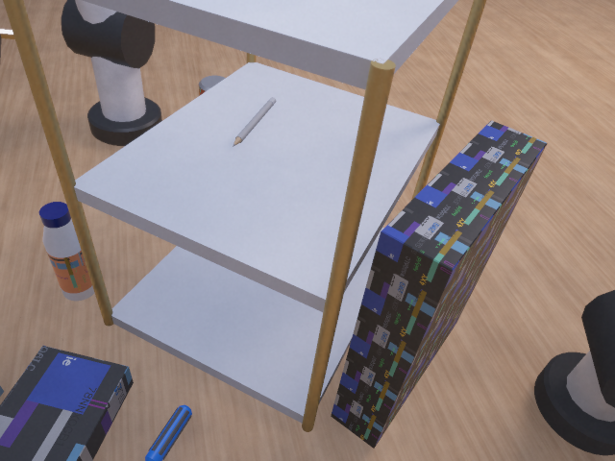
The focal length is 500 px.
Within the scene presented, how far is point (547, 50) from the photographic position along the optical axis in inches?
54.22

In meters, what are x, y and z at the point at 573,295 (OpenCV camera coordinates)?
(0.381, 0.093, 0.710)

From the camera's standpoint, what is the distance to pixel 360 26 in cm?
28.7

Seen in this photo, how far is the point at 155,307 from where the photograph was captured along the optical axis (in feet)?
1.99

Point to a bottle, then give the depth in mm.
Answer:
(65,252), 564 mm

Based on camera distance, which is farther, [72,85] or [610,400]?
[72,85]

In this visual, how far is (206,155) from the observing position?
0.51 m

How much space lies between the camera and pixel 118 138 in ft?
2.79

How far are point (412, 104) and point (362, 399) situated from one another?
760mm

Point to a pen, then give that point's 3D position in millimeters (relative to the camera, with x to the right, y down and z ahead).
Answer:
(254, 121), at (-60, -122, 554)

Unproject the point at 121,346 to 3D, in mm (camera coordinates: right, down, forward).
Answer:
(-218, 136, 582)

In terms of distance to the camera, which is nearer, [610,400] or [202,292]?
[610,400]

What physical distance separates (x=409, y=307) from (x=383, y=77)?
0.19 m

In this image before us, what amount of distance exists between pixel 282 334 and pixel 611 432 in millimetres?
369

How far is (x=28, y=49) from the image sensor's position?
14.38 inches

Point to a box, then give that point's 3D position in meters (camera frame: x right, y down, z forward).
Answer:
[428,275], at (0.084, 0.031, 0.345)

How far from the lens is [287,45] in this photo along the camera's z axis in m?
0.27

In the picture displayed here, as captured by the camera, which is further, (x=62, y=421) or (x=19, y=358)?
(x=19, y=358)

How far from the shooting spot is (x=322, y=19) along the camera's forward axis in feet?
0.95

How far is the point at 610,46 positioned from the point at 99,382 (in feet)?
5.25
